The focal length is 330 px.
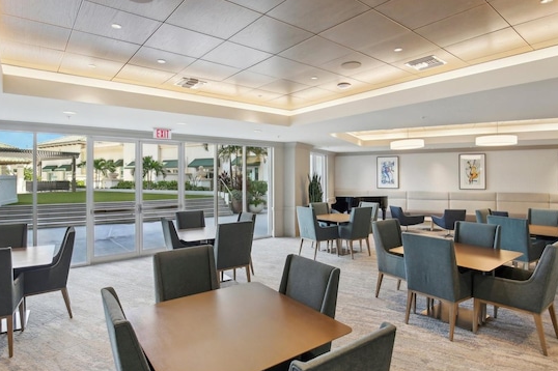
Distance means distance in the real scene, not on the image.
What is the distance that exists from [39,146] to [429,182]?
32.5 feet

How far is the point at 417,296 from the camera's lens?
4376 mm

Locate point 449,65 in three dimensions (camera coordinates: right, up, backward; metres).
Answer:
(1.96, 1.38, -3.84)

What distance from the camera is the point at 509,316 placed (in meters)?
3.68

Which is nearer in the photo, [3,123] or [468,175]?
[3,123]

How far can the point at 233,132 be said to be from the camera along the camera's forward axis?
6575 millimetres

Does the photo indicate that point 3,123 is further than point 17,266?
Yes

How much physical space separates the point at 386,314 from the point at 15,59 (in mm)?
4870

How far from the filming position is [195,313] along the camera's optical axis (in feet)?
6.39

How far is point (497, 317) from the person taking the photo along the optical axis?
3.65 meters

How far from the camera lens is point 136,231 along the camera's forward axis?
6350 mm

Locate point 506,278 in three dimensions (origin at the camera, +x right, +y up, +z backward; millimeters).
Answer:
(2360, -963, -3461)

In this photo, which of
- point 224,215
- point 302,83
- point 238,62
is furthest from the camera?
point 224,215

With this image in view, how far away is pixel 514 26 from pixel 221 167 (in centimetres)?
605

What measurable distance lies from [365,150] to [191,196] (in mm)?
6053

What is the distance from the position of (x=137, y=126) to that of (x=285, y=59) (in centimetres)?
340

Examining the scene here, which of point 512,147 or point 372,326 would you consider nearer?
point 372,326

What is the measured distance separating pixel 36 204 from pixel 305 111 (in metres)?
4.85

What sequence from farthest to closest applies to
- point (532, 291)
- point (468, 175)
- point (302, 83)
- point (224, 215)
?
point (468, 175), point (224, 215), point (302, 83), point (532, 291)

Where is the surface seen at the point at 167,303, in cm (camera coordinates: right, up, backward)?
(-73, -77, -211)

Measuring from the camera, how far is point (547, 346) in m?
3.03

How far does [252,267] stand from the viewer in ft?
17.8

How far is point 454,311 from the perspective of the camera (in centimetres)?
316
